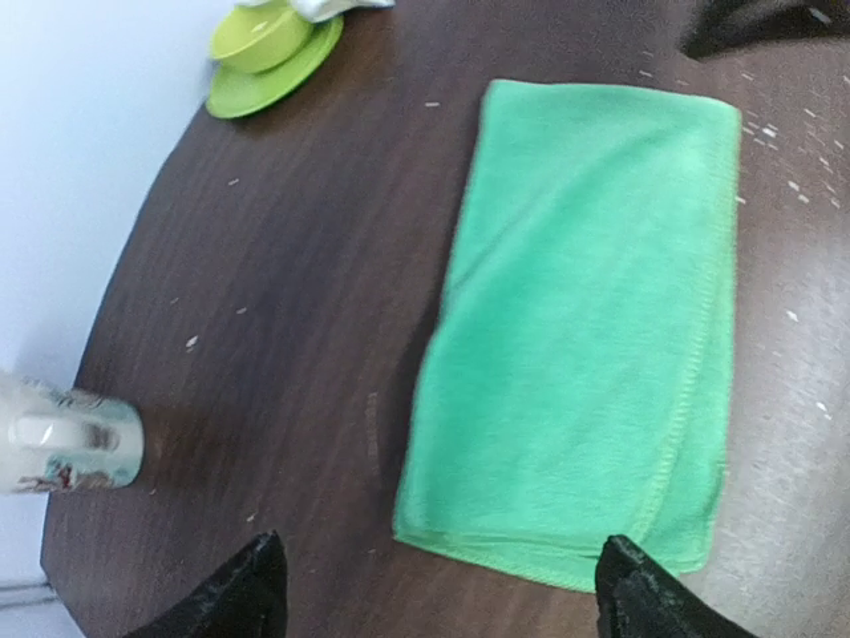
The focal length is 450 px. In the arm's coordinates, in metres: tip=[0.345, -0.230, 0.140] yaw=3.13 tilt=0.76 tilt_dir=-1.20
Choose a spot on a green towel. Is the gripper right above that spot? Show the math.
Green towel: at (571, 411)
Spot straight below the gripper: (522, 506)
Offset right in the image ~ 0.024 m
Offset up in the image ~ 0.045 m
Image right, in the arm's axes = (cos(yaw), sin(yaw)) = (cos(3.13), sin(3.13)) = (-1.000, 0.012)
Image up, in the arm's axes = (-sin(yaw), cos(yaw)) = (-0.012, -1.000)
Move = offset right * image right + offset up * image up = 0.024 * (-1.000, 0.012) + 0.045 * (-0.012, -1.000) = (-0.025, -0.045) m
Goal = tip + move = (0.345, -0.230) + (-0.025, -0.045) = (0.320, -0.275) m
Length of the move = sqrt((-0.025)**2 + (-0.045)**2) = 0.051 m
Lined up (within 0.02 m)? 0.051 >= 0.02, so no
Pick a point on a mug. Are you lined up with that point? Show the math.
Mug: at (75, 439)
Spot straight below the gripper: (522, 506)
Offset right in the image ~ -0.289 m
Offset up in the image ~ 0.015 m
Image right, in the arm's axes = (cos(yaw), sin(yaw)) = (cos(3.13), sin(3.13)) = (-1.000, 0.012)
Image up, in the arm's axes = (-sin(yaw), cos(yaw)) = (-0.012, -1.000)
Move = offset right * image right + offset up * image up = -0.289 * (-1.000, 0.012) + 0.015 * (-0.012, -1.000) = (0.289, -0.018) m
Goal = tip + move = (0.345, -0.230) + (0.289, -0.018) = (0.634, -0.248) m
Length of the move = sqrt(0.289**2 + (-0.018)**2) = 0.290 m
Lined up (within 0.02 m)? 0.290 >= 0.02, so no
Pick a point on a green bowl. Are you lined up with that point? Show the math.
Green bowl: at (267, 40)
Spot straight below the gripper: (522, 506)
Offset right in the image ~ -0.182 m
Offset up in the image ~ 0.345 m
Image right, in the arm's axes = (cos(yaw), sin(yaw)) = (cos(3.13), sin(3.13)) = (-1.000, 0.012)
Image up, in the arm's axes = (-sin(yaw), cos(yaw)) = (-0.012, -1.000)
Move = offset right * image right + offset up * image up = -0.182 * (-1.000, 0.012) + 0.345 * (-0.012, -1.000) = (0.178, -0.347) m
Goal = tip + move = (0.345, -0.230) + (0.178, -0.347) = (0.523, -0.577) m
Length of the move = sqrt(0.178**2 + (-0.347)**2) = 0.390 m
Lined up (within 0.02 m)? 0.390 >= 0.02, so no
